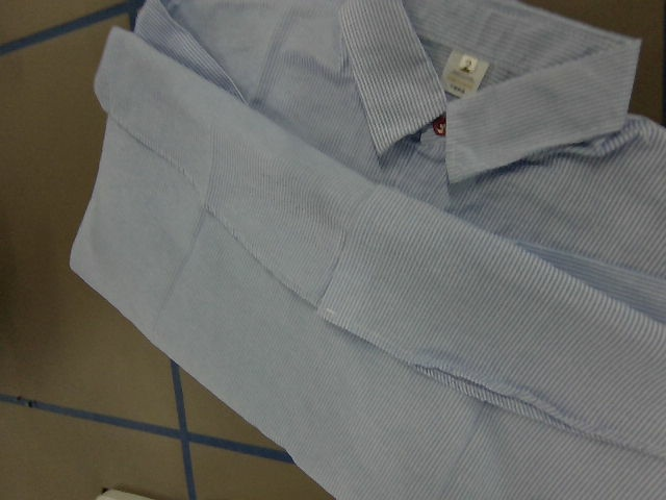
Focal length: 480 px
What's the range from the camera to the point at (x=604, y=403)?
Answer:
0.28 meters
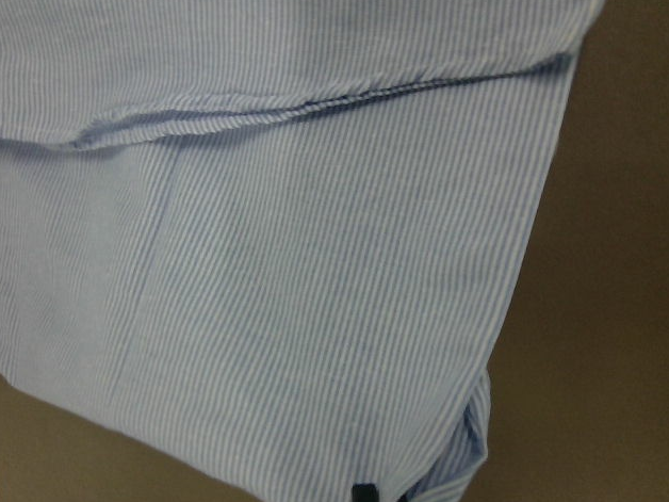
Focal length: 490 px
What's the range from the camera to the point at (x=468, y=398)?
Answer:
0.18 meters
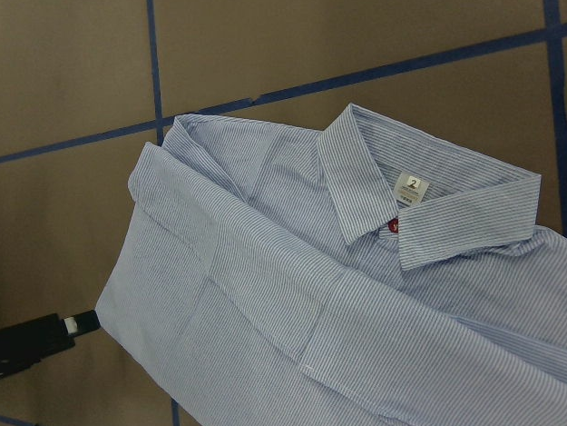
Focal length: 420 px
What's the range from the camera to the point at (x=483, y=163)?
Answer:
0.33 meters
